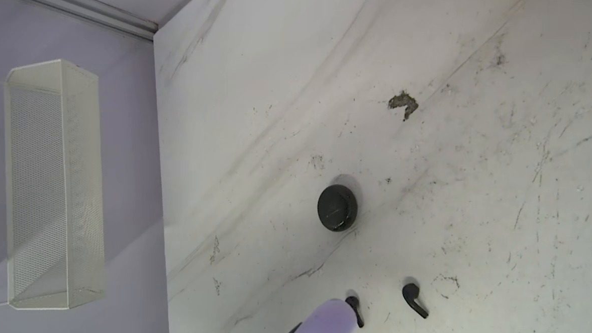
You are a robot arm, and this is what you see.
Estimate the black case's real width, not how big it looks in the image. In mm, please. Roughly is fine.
47

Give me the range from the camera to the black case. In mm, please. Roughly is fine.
369

